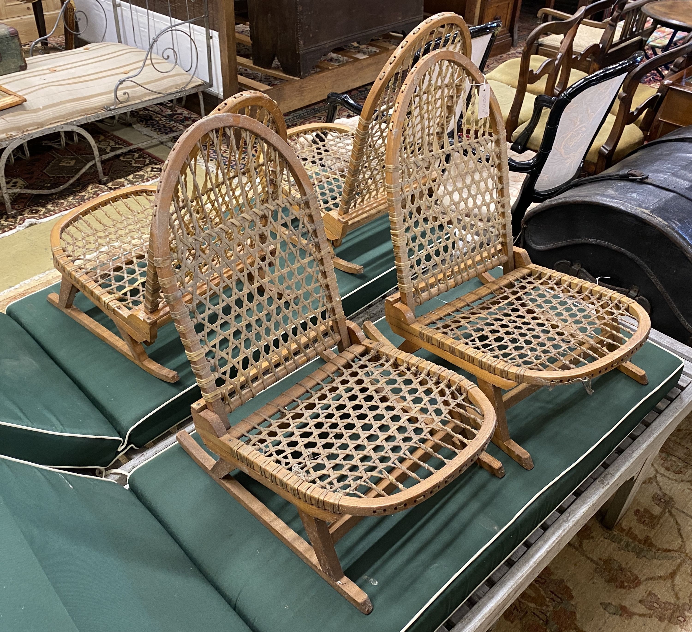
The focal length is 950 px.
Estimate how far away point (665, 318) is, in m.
2.25
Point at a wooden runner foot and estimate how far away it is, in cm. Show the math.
Pixel: (284, 528)
Endpoints: (176, 435), (371, 604)
Size in the image = √((371 − 176)² + (604 − 435)²) = 258 px
Real size ≈ 44.7 cm
Depth = focal length × real size / size in the image = 950 × 44.7 / 258 = 164.6 cm
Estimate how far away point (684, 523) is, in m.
2.10
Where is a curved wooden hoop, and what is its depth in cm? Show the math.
Pixel: (164, 240)
Endpoints: (207, 406), (234, 114)
Size in the image = √((234 − 207)² + (406 − 114)²) = 293 px
Real size ≈ 49.7 cm
Depth = focal length × real size / size in the image = 950 × 49.7 / 293 = 161.1 cm
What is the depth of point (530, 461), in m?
1.80
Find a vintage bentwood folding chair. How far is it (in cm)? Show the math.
Pixel: (286, 325)
Endpoints: (183, 135), (369, 608)
Size in the image = √((369 − 183)² + (608 − 135)²) = 508 px
Real size ≈ 93.0 cm
Depth = focal length × real size / size in the image = 950 × 93.0 / 508 = 173.9 cm
